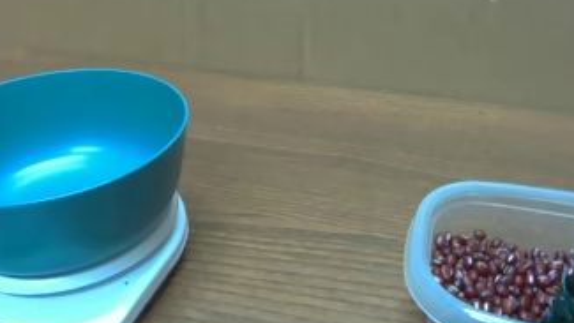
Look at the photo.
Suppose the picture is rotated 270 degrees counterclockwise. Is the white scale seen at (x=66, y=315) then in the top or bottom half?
top
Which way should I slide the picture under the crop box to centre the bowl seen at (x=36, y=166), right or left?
right
